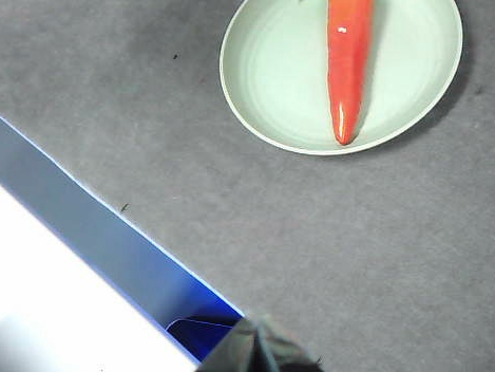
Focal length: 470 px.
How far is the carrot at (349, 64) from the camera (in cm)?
38.6
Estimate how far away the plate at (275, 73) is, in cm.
38.4
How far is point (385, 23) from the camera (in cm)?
41.6
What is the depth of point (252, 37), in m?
0.433
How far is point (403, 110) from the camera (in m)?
0.379
